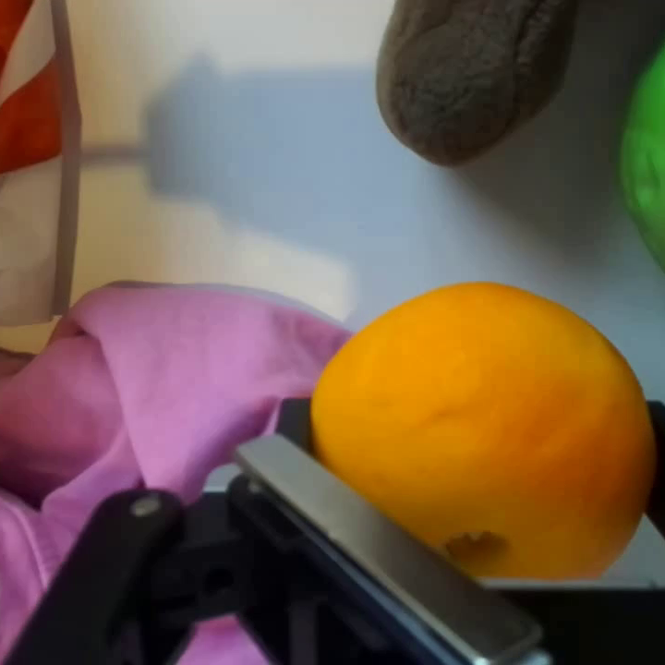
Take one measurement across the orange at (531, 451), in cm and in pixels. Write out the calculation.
True size ≈ 6.6 cm
Endpoints: (362, 329), (636, 527)
Apparent size = √((636 − 362)² + (527 − 329)²) = 338 px
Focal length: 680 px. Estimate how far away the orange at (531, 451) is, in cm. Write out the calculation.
Distance = focal length × true size ÷ apparent size = 680 × 6.6 ÷ 338 = 13.3 cm
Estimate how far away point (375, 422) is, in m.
0.13
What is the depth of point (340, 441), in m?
0.13
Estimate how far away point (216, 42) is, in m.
0.19
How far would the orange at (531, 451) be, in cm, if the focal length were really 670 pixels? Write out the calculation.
Distance = focal length × true size ÷ apparent size = 670 × 6.6 ÷ 338 = 13.1 cm
